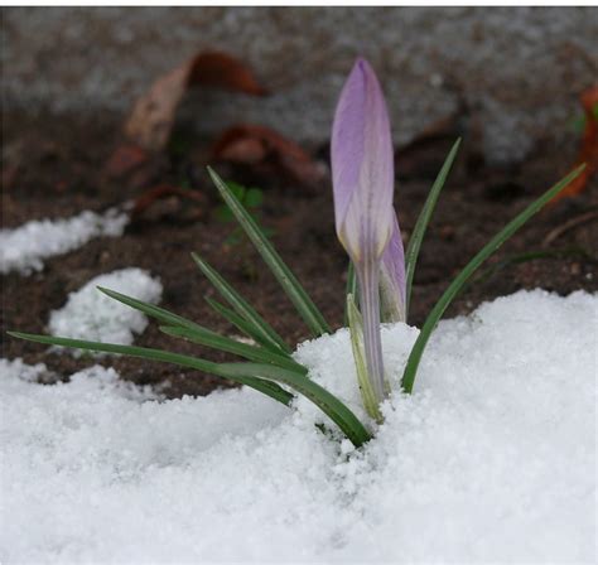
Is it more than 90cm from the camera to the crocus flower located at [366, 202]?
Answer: Nope.
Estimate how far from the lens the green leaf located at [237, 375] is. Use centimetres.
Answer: 39.7
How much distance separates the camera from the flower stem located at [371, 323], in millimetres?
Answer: 402
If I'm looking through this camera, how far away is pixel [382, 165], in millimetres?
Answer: 369
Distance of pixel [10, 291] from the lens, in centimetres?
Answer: 58.3
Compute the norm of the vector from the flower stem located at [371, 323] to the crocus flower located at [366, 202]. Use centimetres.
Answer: 4.2
